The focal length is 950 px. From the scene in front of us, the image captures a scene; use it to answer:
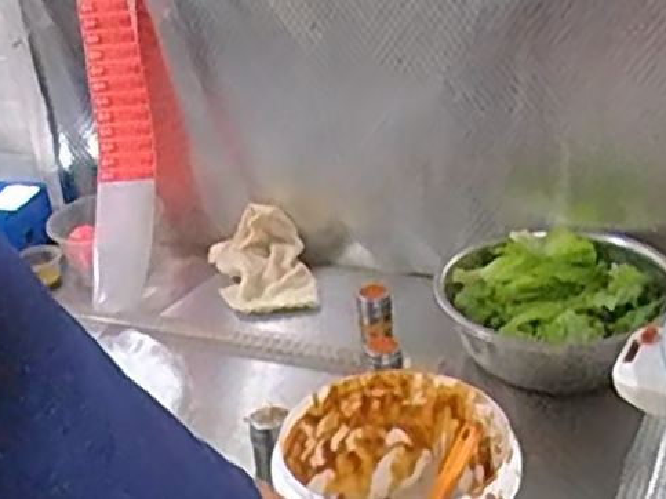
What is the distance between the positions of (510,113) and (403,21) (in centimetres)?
18.3

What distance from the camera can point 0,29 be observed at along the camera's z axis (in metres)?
1.41

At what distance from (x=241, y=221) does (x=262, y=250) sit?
58 millimetres

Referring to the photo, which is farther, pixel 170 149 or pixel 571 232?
pixel 170 149

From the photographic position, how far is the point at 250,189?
1341 millimetres

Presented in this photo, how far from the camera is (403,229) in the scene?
1.32 metres

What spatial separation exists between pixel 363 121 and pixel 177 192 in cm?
29.1

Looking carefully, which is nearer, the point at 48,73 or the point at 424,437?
the point at 424,437

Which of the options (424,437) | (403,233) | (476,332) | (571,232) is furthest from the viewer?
(403,233)

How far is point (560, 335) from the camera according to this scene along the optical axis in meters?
1.03

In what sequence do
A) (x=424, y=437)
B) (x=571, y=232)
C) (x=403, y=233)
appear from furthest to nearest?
(x=403, y=233)
(x=571, y=232)
(x=424, y=437)

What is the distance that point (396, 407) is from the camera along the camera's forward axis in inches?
32.89

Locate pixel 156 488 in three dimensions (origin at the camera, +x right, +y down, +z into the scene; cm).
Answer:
(-6.4, 8.6, 34.1)

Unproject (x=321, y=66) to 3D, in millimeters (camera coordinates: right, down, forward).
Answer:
(-16, -257, 1328)

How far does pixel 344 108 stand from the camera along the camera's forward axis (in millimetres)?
1332

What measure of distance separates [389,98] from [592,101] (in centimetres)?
26.0

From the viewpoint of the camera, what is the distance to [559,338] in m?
1.02

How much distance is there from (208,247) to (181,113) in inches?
7.72

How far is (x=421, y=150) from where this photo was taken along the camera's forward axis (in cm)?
125.5

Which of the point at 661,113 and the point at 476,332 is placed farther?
the point at 661,113

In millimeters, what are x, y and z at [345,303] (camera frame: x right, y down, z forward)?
(16, 72, 1250)

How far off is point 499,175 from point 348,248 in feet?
0.86

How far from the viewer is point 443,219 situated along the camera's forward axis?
1262mm
